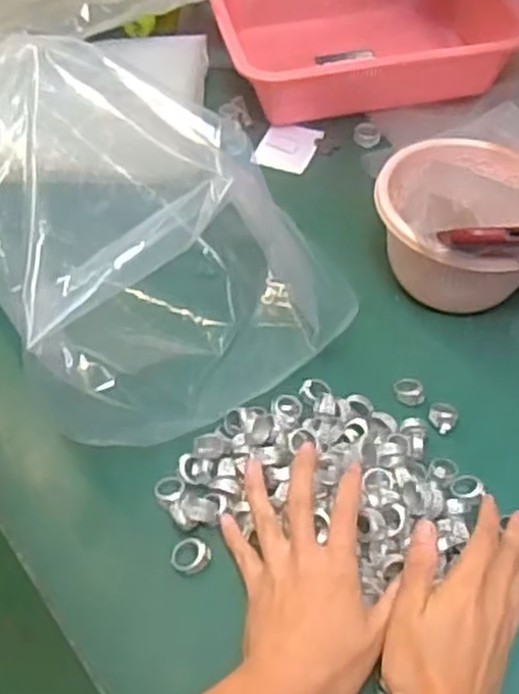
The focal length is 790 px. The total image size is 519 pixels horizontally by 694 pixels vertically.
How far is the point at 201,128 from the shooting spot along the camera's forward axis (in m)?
0.658

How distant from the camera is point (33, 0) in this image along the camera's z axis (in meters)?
0.784

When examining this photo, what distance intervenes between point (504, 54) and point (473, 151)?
0.211 metres

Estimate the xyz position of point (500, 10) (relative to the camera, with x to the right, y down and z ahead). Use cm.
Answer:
(25.9, -36.0, 84.4)

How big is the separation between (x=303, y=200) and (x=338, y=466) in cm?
33.0

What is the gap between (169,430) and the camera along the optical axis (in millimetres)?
552

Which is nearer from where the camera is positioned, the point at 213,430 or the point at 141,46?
the point at 213,430

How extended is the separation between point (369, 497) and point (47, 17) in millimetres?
591

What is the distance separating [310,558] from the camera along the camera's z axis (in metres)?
0.450

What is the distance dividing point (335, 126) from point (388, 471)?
444 millimetres

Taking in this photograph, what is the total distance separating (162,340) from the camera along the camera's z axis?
1.997 ft

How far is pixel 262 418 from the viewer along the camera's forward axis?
1.741ft

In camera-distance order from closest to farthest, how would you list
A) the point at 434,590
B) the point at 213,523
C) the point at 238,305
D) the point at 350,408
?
the point at 434,590 → the point at 213,523 → the point at 350,408 → the point at 238,305

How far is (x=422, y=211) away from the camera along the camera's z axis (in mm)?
660

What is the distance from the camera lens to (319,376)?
600 mm

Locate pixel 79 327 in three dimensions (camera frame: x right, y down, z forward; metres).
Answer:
(-0.135, -0.014, 0.607)

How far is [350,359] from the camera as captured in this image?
2.005ft

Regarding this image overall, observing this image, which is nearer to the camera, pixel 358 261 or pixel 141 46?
pixel 358 261

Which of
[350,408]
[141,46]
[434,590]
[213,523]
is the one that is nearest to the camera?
[434,590]

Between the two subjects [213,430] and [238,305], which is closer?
[213,430]

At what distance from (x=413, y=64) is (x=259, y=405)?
43.1 centimetres

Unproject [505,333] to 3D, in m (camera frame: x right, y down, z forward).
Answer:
(0.202, -0.011, 0.636)

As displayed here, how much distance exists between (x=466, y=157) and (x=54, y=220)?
0.344 metres
